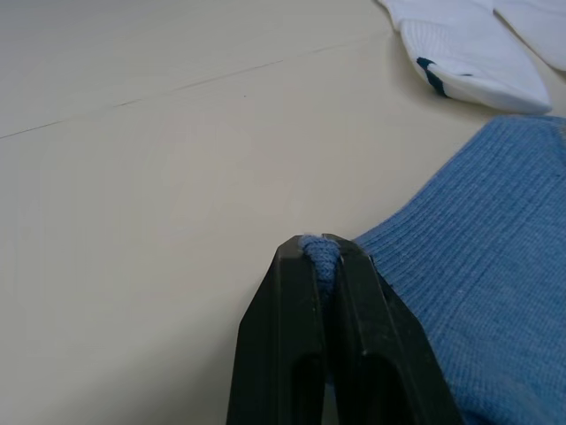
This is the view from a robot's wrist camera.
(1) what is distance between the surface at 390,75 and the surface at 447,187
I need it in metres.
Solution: 0.119
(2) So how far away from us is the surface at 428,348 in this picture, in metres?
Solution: 0.060
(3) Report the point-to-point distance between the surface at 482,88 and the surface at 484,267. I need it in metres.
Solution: 0.119
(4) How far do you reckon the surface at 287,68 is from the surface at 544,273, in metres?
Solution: 0.176
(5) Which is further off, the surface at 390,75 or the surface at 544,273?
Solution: surface at 390,75
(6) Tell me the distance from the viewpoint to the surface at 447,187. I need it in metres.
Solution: 0.123
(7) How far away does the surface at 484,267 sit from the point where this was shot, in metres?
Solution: 0.104
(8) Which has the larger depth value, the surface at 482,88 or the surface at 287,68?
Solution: surface at 287,68
